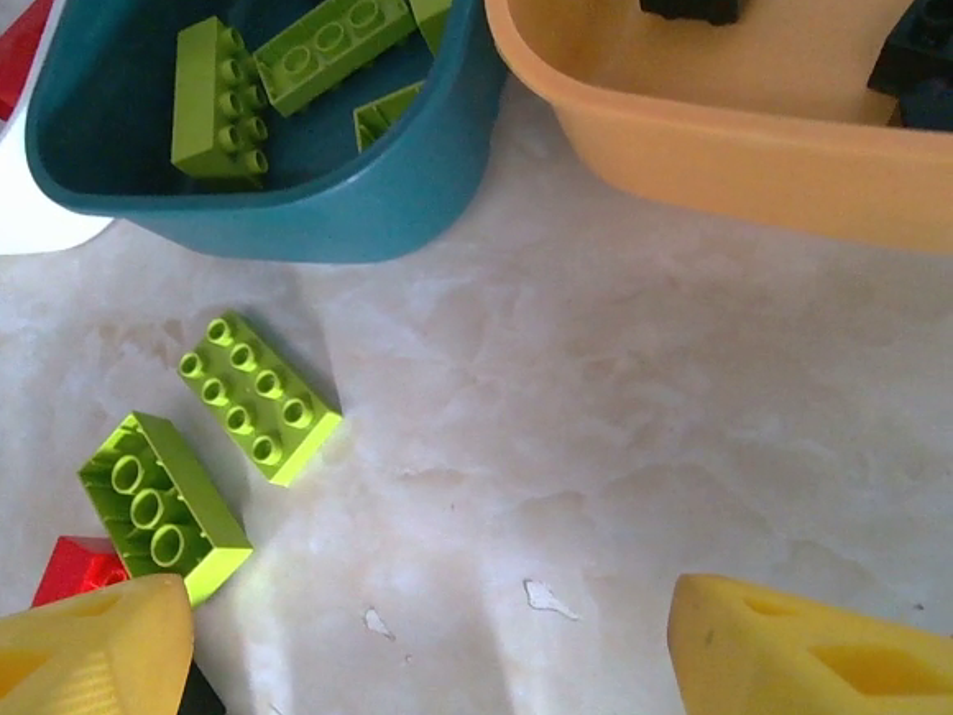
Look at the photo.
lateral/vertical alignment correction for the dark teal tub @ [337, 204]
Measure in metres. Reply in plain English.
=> Move 0.024 m to the left and 0.036 m up.
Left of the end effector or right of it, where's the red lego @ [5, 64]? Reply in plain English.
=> It's left for the red lego @ [5, 64].
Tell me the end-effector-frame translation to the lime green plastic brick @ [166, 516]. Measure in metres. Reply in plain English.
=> The TCP reaches the lime green plastic brick @ [166, 516] after a tool-frame translation of 0.086 m to the left, 0.065 m down and 0.101 m forward.
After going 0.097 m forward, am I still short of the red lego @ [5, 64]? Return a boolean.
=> true
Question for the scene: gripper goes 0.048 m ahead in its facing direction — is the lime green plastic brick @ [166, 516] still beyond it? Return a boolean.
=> true
